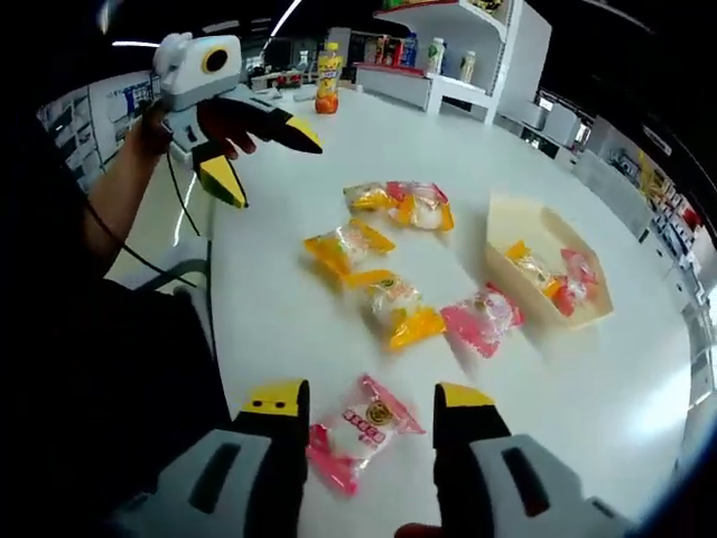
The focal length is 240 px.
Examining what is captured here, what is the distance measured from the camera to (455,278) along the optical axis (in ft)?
0.671

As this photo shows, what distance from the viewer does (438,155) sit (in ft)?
1.341

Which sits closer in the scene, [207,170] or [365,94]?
[207,170]

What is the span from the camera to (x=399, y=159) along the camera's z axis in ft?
1.188

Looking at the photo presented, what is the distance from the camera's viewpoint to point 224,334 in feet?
0.475

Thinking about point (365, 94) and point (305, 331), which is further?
point (365, 94)

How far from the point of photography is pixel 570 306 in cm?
17.3

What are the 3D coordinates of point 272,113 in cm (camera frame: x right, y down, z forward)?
(-9.2, -15.1, 17.6)

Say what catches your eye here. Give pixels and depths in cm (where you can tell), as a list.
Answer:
- pink marshmallow packet (356, 429): 10.3 cm
- bowl (552, 269)
- orange bottle (327, 94): 50.2 cm
- tabletop (280, 303): 16.9 cm

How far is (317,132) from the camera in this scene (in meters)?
0.425

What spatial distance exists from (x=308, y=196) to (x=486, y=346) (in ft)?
0.783

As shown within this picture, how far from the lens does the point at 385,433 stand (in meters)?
0.102

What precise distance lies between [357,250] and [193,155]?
5.77 inches

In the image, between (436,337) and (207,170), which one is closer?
(207,170)

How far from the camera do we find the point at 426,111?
0.719 m

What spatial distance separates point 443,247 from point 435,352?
0.373 ft

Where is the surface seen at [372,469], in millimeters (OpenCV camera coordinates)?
(2, 116, 102)

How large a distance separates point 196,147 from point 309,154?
25.3cm
